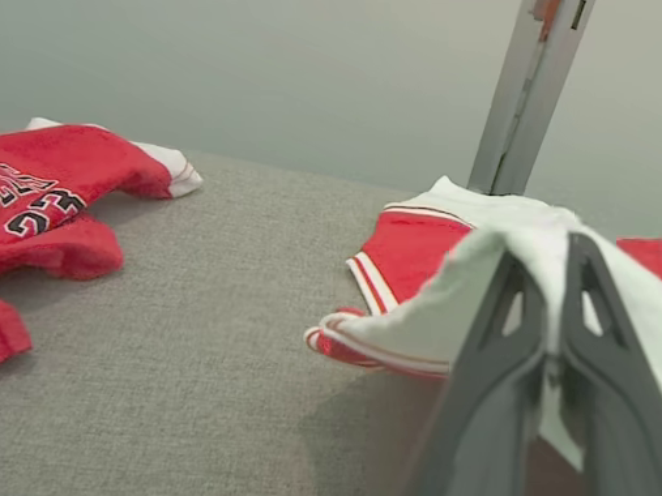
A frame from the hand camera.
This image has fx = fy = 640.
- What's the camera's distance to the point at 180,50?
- about 28.4 inches
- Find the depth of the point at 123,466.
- about 10.6 inches
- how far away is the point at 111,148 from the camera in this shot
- about 15.3 inches
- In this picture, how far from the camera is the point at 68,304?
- about 13.2 inches
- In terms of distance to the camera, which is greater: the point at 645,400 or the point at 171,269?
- the point at 171,269
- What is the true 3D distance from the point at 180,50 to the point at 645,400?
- about 28.2 inches
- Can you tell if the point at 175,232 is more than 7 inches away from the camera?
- yep
